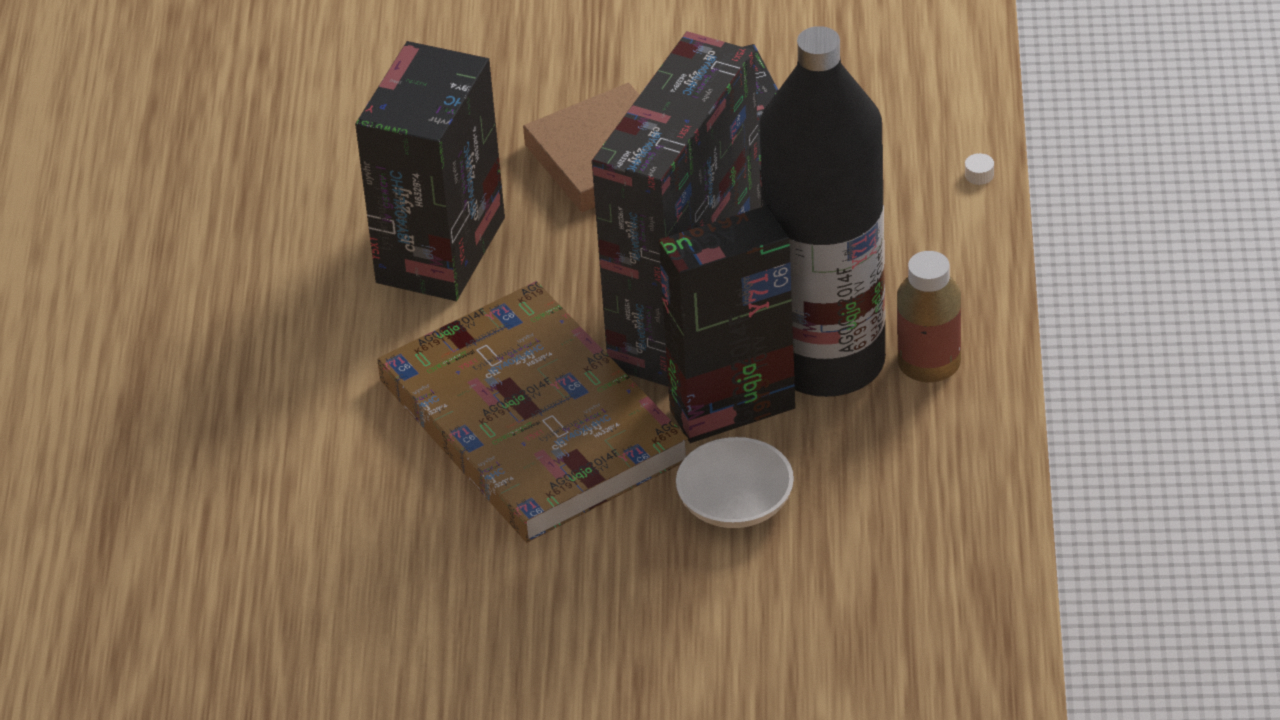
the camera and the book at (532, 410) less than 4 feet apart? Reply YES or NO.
NO
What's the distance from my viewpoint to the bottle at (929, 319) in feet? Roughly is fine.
about 10 feet
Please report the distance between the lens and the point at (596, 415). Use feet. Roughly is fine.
about 10 feet
